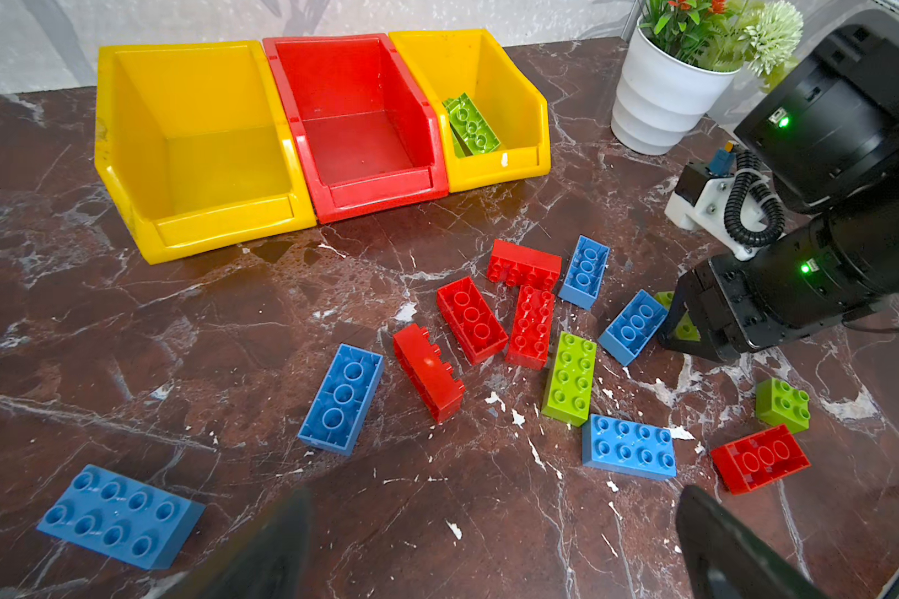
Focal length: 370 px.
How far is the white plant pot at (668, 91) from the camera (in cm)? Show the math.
Real span ≈ 10.7 cm
Edges: (619, 82), (701, 117)
Apparent span = √((701 - 619)² + (117 - 82)²) = 89 px
Depth = focal length · real span / apparent span = 370 · 10.7 / 89 = 44.5 cm
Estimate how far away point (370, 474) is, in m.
0.250
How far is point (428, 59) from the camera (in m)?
0.424
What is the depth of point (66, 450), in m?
0.228
